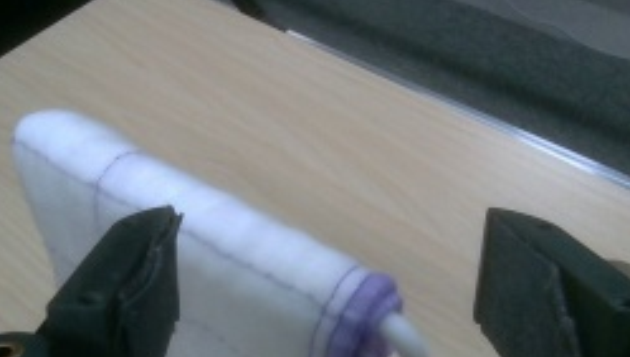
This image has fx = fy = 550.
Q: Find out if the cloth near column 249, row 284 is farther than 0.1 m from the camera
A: Yes.
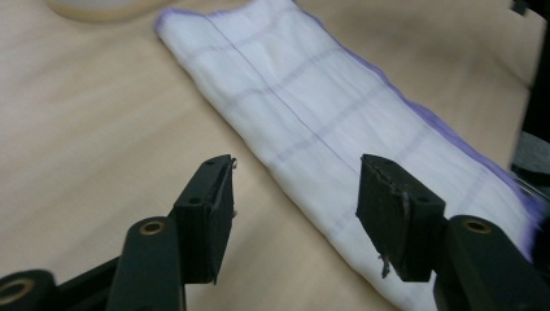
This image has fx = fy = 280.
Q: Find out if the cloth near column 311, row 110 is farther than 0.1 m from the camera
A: Yes.
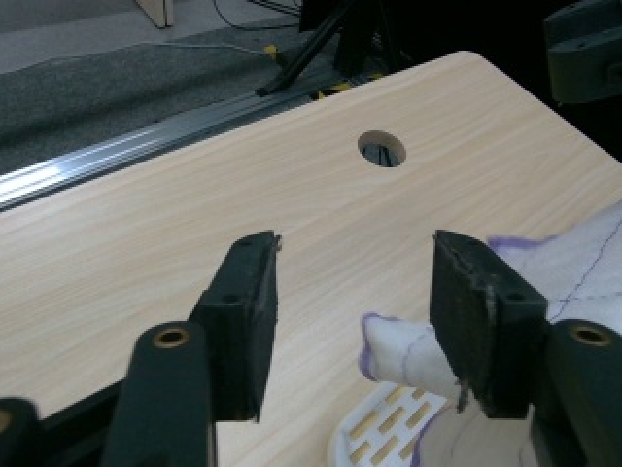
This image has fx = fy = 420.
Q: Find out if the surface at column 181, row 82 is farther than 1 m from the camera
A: Yes.
